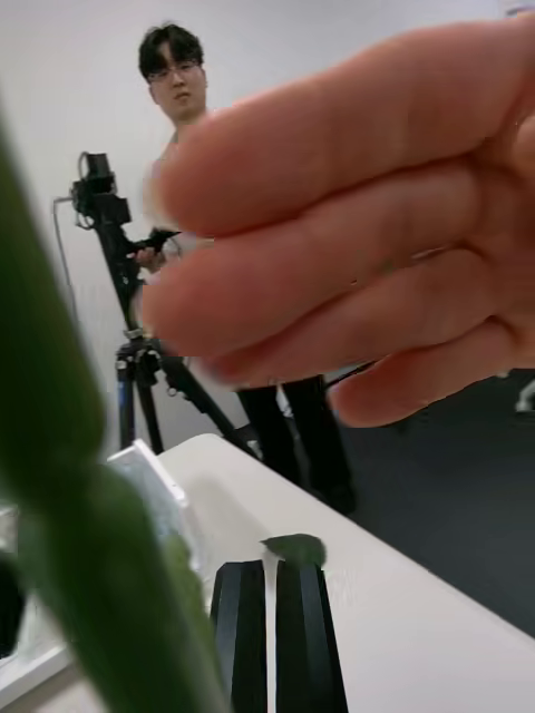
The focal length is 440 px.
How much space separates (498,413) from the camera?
1999 millimetres

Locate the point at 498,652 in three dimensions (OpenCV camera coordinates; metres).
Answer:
(0.216, 0.269, 0.395)

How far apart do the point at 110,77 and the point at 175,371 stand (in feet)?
5.391

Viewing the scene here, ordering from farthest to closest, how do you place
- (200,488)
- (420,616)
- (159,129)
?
(159,129) → (200,488) → (420,616)

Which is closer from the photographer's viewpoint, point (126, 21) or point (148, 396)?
point (148, 396)

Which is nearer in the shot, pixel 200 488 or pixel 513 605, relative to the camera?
pixel 200 488

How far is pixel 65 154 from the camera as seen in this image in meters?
1.959

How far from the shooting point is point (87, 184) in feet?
3.018

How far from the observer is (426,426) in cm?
208.2

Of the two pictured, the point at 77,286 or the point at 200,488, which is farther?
the point at 77,286

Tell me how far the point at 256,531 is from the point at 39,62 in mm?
2156

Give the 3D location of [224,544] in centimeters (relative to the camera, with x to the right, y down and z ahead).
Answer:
(-5.4, 27.3, 63.9)

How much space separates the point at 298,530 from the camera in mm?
620

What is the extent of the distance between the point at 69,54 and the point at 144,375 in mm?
1638

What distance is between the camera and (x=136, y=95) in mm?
2030

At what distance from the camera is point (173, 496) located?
0.579m

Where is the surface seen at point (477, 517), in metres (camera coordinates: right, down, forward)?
(0.735, 0.544, 1.481)

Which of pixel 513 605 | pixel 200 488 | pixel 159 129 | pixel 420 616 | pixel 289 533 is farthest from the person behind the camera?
pixel 159 129

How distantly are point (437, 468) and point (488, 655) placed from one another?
1481mm

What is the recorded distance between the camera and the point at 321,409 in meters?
1.681

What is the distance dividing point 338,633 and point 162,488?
304 mm

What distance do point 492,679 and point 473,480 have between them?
1419 mm

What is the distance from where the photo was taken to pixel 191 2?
6.788 feet
